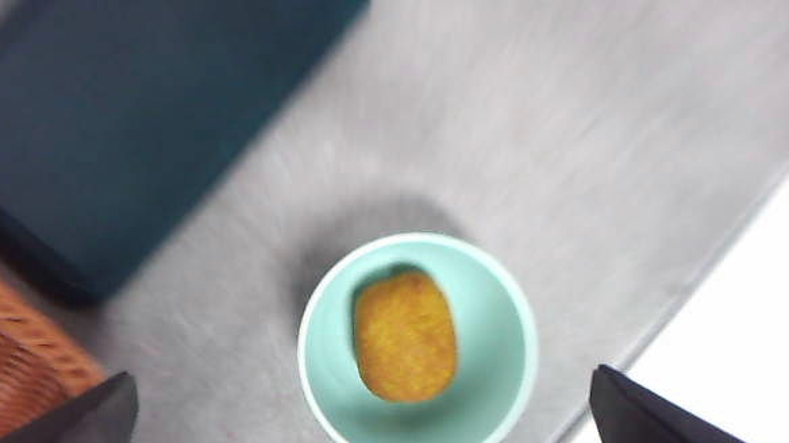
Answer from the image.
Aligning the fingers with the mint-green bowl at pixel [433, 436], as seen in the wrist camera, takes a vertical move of 14.4 centimeters down.
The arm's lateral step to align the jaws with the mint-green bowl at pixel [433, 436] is 3.4 centimeters right.
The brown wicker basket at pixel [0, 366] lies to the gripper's left.
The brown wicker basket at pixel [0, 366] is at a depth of 35.6 centimeters.
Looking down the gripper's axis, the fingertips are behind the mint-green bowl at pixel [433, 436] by 16.7 centimeters.
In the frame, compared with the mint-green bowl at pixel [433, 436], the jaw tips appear higher.
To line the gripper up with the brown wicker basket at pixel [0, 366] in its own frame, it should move 21.2 centimeters left and 12.3 centimeters down.
